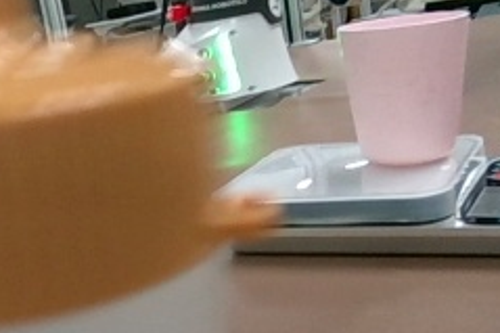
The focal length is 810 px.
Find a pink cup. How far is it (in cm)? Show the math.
Position in the image: (404, 59)
Edge pixels: (403, 15), (419, 163)
Size in the image = sqrt((419 - 403)**2 + (163 - 15)**2) = 149 px
Physical size ~ 8.6 cm
Distance from the camera = focal length * physical size / size in the image = 810 * 8.6 / 149 = 46.8 cm
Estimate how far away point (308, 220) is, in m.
0.467
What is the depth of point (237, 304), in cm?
43.1
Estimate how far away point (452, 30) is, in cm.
45.5
